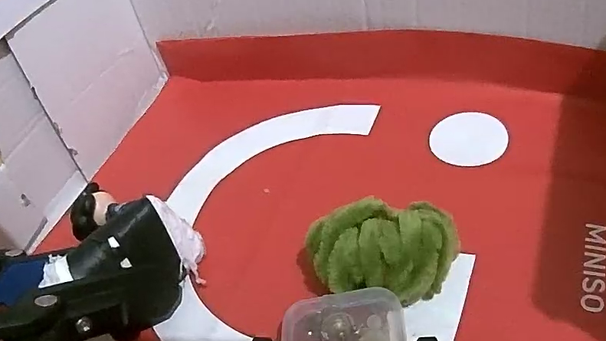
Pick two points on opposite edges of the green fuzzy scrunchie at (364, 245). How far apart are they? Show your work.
True size ≈ 4.5 cm
Edges: (305, 243), (455, 257)
Size in the image = √((455 - 305)² + (257 - 243)²) = 151 px
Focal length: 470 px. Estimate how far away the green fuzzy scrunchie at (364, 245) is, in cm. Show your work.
Distance from the camera = focal length × true size / size in the image = 470 × 4.5 / 151 = 14.0 cm
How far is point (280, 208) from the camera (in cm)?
18.1
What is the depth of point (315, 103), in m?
0.220
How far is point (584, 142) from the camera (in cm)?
16.9
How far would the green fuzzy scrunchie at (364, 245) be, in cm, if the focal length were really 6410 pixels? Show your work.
Distance from the camera = focal length × true size / size in the image = 6410 × 4.5 / 151 = 191.0 cm
